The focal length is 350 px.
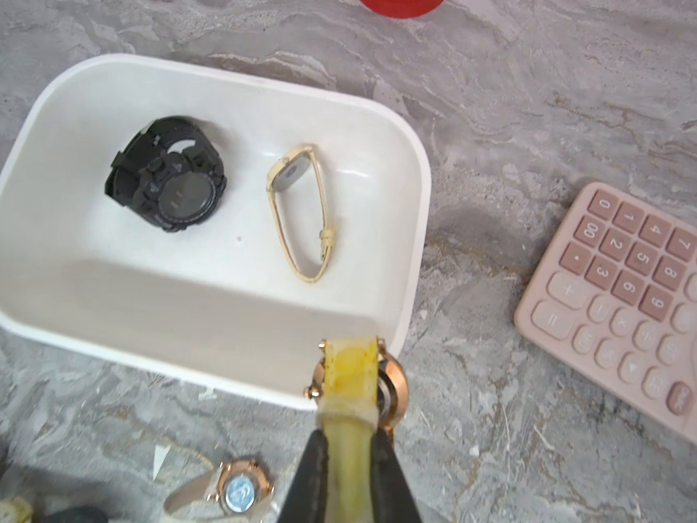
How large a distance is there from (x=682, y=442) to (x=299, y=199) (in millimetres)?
298

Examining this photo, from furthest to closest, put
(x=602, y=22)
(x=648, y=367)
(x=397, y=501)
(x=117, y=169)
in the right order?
(x=602, y=22), (x=117, y=169), (x=648, y=367), (x=397, y=501)

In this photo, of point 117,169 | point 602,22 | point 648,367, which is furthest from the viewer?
point 602,22

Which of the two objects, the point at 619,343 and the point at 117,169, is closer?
the point at 619,343

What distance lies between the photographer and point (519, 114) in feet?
0.890

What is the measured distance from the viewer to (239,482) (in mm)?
227

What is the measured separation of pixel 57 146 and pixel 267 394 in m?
0.208

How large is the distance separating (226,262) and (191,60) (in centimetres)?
17.4

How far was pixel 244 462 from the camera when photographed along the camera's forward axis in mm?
228

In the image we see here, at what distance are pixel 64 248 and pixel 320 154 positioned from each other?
18.9 centimetres

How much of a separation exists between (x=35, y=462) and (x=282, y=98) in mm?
280

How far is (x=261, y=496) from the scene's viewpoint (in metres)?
0.225

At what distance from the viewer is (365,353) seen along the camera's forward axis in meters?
0.096

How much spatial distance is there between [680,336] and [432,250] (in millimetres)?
160

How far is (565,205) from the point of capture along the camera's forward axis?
0.839 ft

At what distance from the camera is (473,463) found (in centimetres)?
22.5

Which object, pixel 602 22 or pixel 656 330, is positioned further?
pixel 602 22

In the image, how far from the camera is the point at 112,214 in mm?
261

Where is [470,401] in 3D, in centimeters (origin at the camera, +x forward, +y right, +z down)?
(23.2, 8.1, 8.7)

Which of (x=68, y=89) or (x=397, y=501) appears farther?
(x=68, y=89)

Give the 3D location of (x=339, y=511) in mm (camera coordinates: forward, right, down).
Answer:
(73, -2, 49)

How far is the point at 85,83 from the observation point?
0.221 meters

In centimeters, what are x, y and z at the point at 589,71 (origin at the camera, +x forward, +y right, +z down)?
(27.7, 19.8, -14.6)
